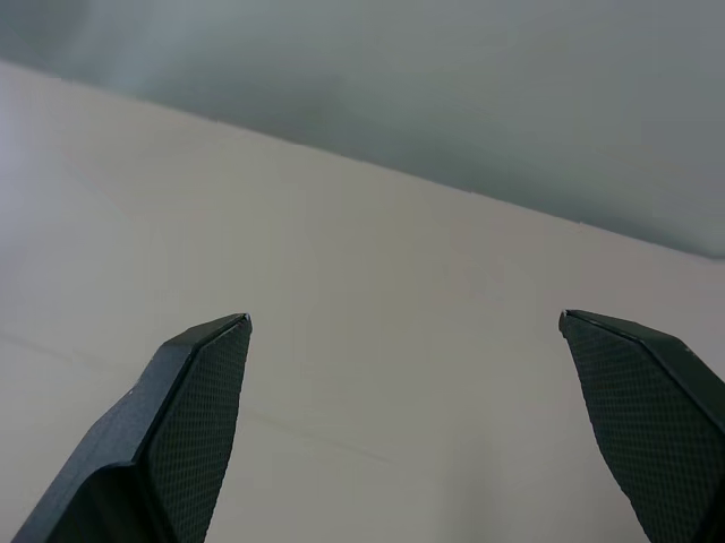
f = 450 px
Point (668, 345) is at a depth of 7.4 centimeters.
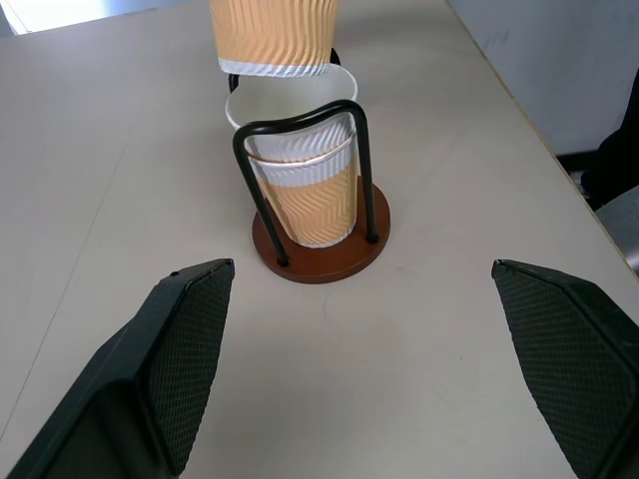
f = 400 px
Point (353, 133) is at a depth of 21.0 centimeters.
